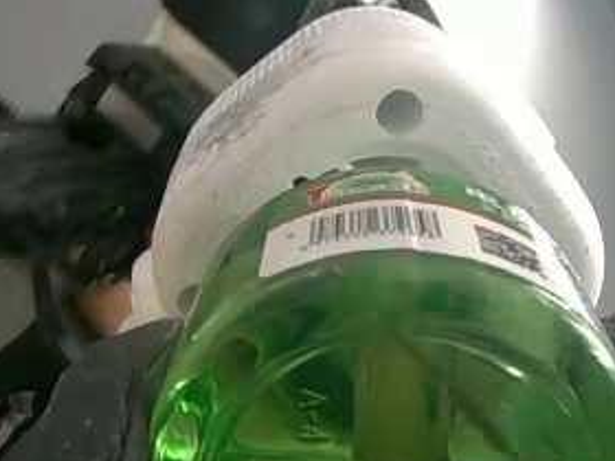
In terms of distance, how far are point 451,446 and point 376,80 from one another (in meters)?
0.056

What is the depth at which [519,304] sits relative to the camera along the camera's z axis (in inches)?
2.80

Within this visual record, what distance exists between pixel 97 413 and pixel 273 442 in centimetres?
1.6

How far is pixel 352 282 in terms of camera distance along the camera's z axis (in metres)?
0.071

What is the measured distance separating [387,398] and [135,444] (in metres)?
0.022

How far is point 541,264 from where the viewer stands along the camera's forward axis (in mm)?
77

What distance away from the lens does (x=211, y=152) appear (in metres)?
0.131

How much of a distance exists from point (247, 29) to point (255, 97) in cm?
9.8

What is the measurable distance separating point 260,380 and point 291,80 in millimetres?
57

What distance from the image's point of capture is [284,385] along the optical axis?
74mm

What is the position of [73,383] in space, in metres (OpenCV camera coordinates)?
(-0.022, 0.014, 0.081)

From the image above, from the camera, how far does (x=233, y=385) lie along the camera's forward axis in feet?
0.242

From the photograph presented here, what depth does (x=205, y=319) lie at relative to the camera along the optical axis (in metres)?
0.075

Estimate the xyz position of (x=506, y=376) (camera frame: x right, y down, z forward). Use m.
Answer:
(0.016, 0.012, 0.072)

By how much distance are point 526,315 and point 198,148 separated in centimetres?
7.6

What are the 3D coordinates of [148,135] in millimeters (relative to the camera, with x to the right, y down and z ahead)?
(-42, -25, 230)

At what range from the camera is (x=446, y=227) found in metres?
0.076

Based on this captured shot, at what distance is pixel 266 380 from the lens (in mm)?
74
